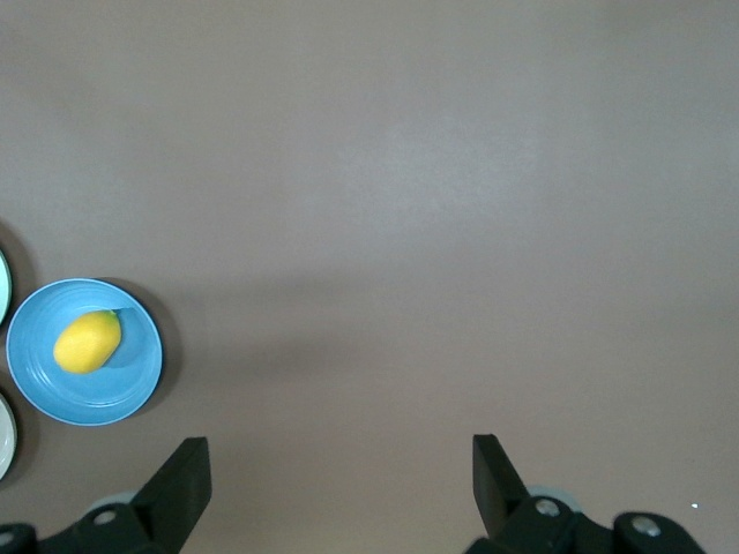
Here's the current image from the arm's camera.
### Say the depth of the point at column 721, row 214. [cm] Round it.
61 cm

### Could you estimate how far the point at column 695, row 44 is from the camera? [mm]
579 mm

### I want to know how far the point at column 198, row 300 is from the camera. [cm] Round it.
60 cm

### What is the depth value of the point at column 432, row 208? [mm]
596 mm

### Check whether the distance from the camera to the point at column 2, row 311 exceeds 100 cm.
No

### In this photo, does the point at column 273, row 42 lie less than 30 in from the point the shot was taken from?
Yes

